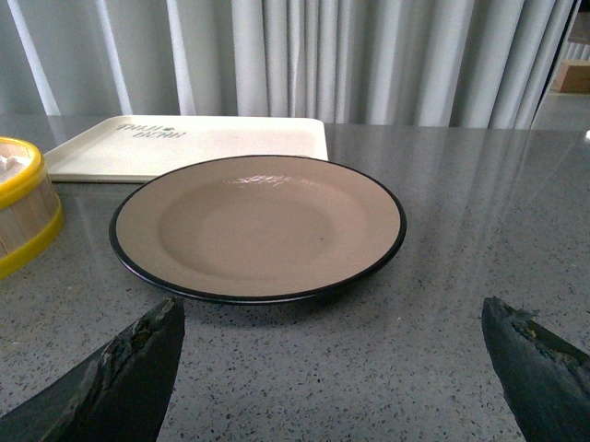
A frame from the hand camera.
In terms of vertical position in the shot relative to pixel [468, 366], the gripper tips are further up.
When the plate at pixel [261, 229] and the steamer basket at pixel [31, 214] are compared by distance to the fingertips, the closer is the plate.
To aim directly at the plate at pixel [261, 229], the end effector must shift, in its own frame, down.
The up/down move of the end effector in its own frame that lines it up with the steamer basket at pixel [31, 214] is 7.6 cm down.
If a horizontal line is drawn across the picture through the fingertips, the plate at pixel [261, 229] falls above it.
